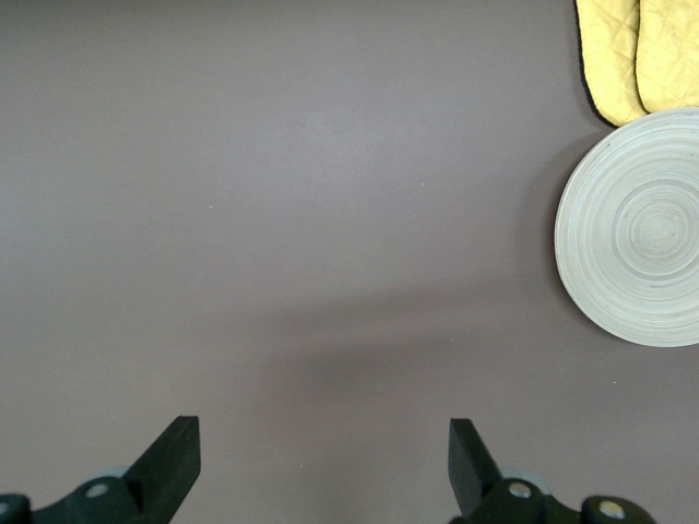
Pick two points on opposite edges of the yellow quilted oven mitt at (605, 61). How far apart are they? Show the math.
Actual size ≈ 6.6 cm
Edge pixels: (583, 63), (635, 60)
Size in the image = sqrt((635 - 583)^2 + (63 - 60)^2) = 52 px
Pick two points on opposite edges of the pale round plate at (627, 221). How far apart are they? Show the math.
Actual size ≈ 27.6 cm
Edge pixels: (626, 126), (626, 338)
Size in the image = 338 - 126 = 212 px
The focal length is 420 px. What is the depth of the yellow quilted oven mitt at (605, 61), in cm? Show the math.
Depth = focal length * actual size / size in the image = 420 * 6.6 / 52 = 53.3 cm
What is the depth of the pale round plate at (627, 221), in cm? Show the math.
Depth = focal length * actual size / size in the image = 420 * 27.6 / 212 = 54.7 cm
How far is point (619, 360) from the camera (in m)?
0.584
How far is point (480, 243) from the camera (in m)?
0.561
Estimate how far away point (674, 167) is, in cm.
53.6
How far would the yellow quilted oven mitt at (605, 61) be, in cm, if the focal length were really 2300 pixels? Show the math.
Depth = focal length * actual size / size in the image = 2300 * 6.6 / 52 = 291.9 cm
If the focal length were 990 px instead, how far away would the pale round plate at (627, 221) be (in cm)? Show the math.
Depth = focal length * actual size / size in the image = 990 * 27.6 / 212 = 128.9 cm
